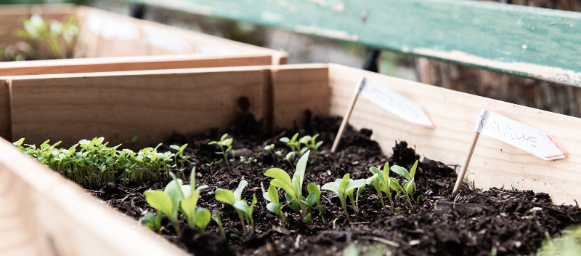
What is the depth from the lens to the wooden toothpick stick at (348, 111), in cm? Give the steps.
Edge pixels: (363, 76), (331, 152)
Real size parallel to the image plane: about 6.8 cm
Apparent size = sqrt((363 - 331)^2 + (152 - 76)^2) = 82 px
Focal length: about 940 px
Distance from the camera = focal length * real size / apparent size = 940 * 6.8 / 82 = 78.0 cm
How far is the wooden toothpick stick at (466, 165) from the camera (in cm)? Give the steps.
Edge pixels: (477, 132), (454, 194)
Real size parallel to the image plane: about 4.7 cm
Apparent size = sqrt((477 - 454)^2 + (194 - 132)^2) = 66 px
Distance from the camera = focal length * real size / apparent size = 940 * 4.7 / 66 = 66.9 cm
